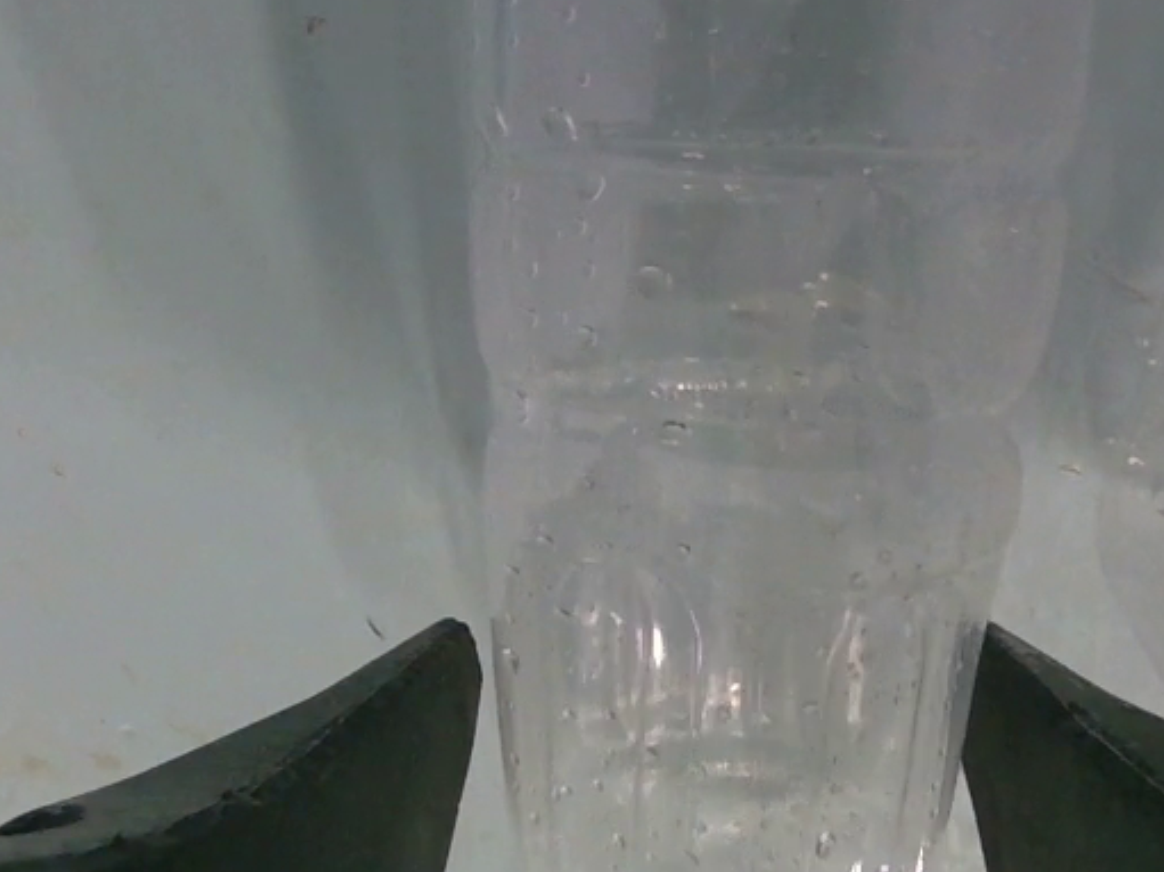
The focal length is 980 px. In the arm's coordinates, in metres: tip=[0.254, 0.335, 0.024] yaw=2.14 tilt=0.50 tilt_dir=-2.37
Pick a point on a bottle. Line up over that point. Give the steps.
Bottle: pixel (771, 210)
Spot straight below the gripper: (719, 617)
Offset right in the picture: about 0.007 m
Offset up in the picture: about 0.063 m
Picture right, in the arm's axes = (cos(yaw), sin(yaw)) = (cos(2.14), sin(2.14)) = (-0.539, 0.842)
Picture up, in the arm's axes = (-sin(yaw), cos(yaw)) = (-0.842, -0.539)
Move = offset right * picture right + offset up * picture up = 0.007 * (-0.539, 0.842) + 0.063 * (-0.842, -0.539) = (-0.057, -0.028) m
Target = tip + move = (0.254, 0.335) + (-0.057, -0.028) = (0.197, 0.307) m
Length of the move = sqrt((-0.057)^2 + (-0.028)^2) = 0.064 m
Lined up to begin with (within 0.02 m)? 0.064 >= 0.02, so no
